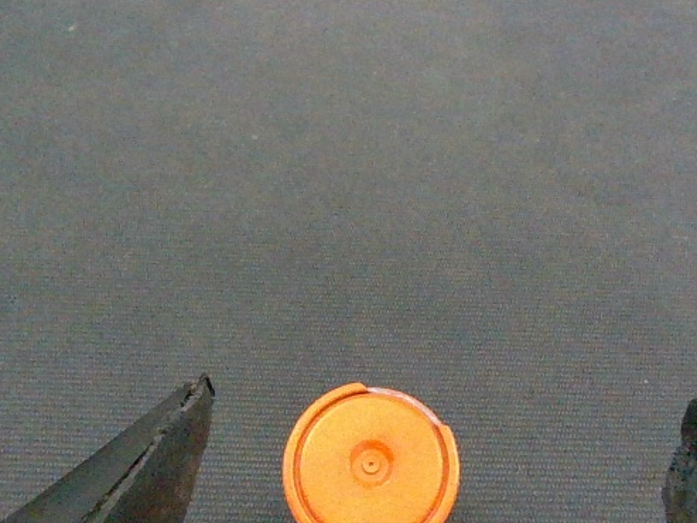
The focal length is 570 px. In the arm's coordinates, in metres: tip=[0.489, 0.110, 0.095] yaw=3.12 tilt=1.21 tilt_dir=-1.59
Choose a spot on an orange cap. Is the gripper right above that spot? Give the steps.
Orange cap: pixel (372, 484)
Spot straight below the gripper: (412, 494)
Offset right in the picture ≈ -0.010 m
Offset up in the picture ≈ 0.003 m
Picture right, in the arm's axes = (cos(yaw), sin(yaw)) = (cos(3.12), sin(3.12)) = (-1.000, 0.022)
Picture up, in the arm's axes = (-sin(yaw), cos(yaw)) = (-0.022, -1.000)
Move = offset right × picture right + offset up × picture up = -0.010 × (-1.000, 0.022) + 0.003 × (-0.022, -1.000) = (0.010, -0.003) m
New position = tip + move = (0.489, 0.110) + (0.010, -0.003) = (0.499, 0.107) m
Distance to move = √(0.010² + (-0.003)²) = 0.010 m
Lined up (within 0.02 m)? 0.010 < 0.02, so yes
